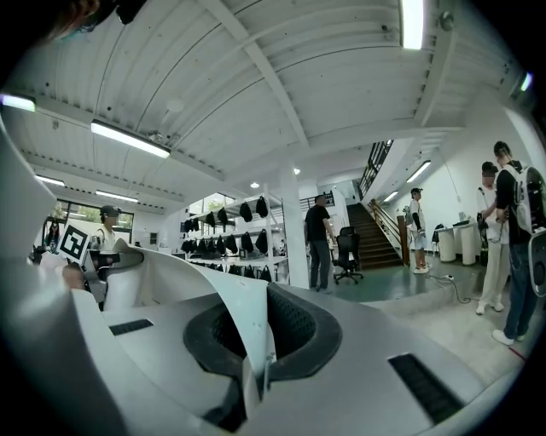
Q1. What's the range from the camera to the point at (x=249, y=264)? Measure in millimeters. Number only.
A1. 1532

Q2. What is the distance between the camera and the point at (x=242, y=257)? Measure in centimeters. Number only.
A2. 196.9

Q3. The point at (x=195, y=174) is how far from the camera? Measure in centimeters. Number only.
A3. 257.4

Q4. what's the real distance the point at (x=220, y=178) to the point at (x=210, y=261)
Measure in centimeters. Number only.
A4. 170.0

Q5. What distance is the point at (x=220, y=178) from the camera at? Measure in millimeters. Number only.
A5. 2592

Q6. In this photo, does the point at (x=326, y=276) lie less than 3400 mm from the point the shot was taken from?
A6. yes

